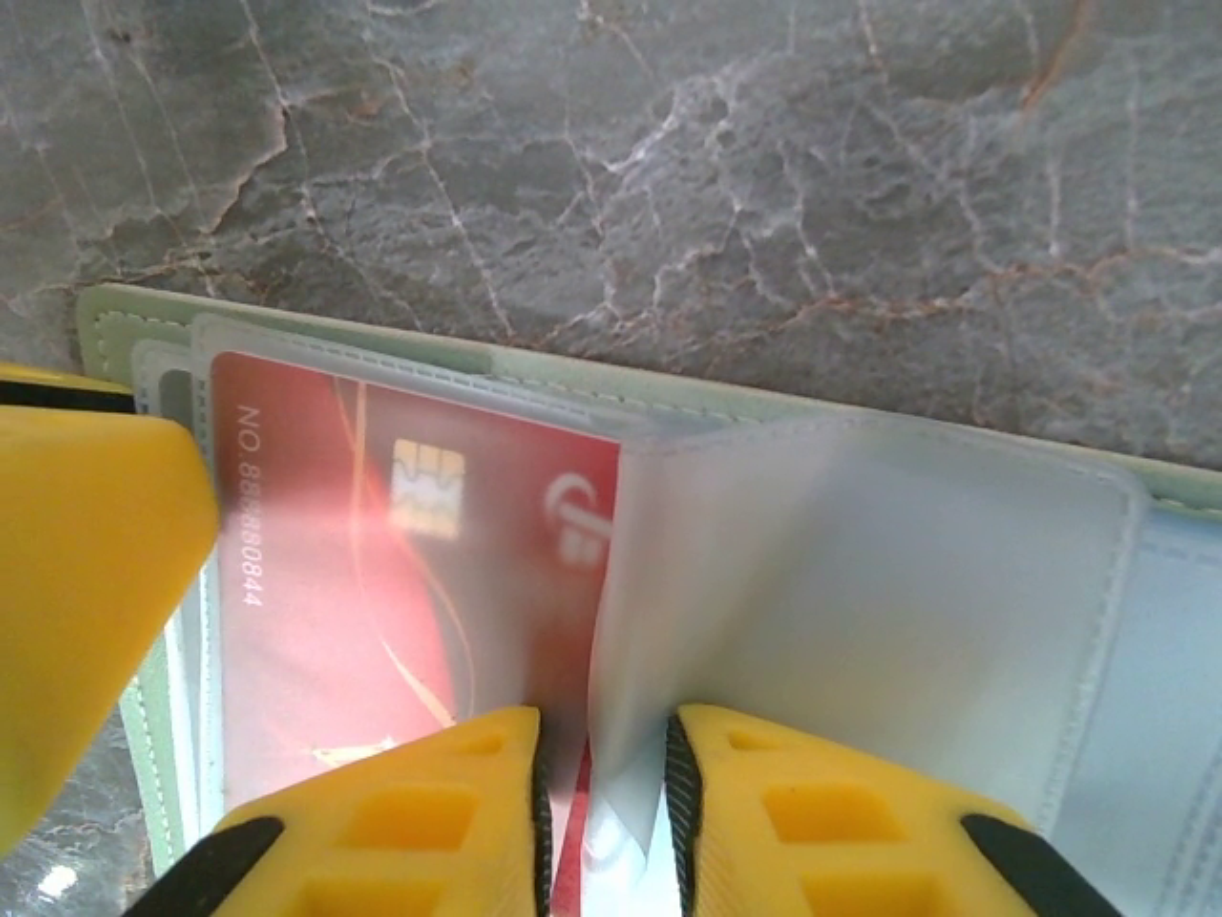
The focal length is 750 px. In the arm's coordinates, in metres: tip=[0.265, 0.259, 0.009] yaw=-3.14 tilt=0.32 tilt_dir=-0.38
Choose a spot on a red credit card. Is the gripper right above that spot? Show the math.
Red credit card: pixel (413, 539)
Spot straight below the gripper: (621, 733)
Error right in the picture ≈ -0.024 m
Error up in the picture ≈ 0.025 m
Picture right, in the arm's axes = (cos(yaw), sin(yaw)) = (cos(-3.14), sin(-3.14)) = (-1.000, -0.002)
Picture up, in the arm's axes = (-sin(yaw), cos(yaw)) = (0.002, -1.000)
Move = error right × picture right + error up × picture up = -0.024 × (-1.000, -0.002) + 0.025 × (0.002, -1.000) = (0.024, -0.025) m
Target = tip + move = (0.265, 0.259) + (0.024, -0.025) = (0.289, 0.234) m
Distance to move = √(0.024² + (-0.025)²) = 0.035 m
Lined up (within 0.02 m)? 0.035 ≥ 0.02, so no
